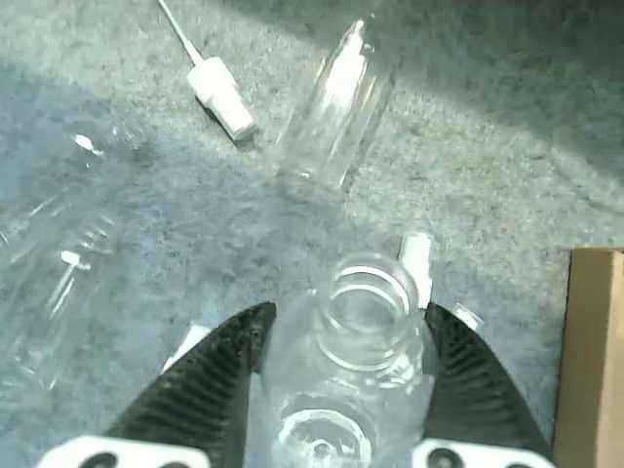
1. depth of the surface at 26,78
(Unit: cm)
25.9 cm
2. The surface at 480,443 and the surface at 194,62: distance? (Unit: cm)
24.8 cm
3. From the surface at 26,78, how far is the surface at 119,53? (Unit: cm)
5.8 cm
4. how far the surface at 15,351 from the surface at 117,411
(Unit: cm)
7.1 cm
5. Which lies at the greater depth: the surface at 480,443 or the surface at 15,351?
the surface at 15,351
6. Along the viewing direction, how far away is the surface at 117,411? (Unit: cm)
26.0 cm
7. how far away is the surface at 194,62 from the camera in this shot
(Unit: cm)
25.8 cm
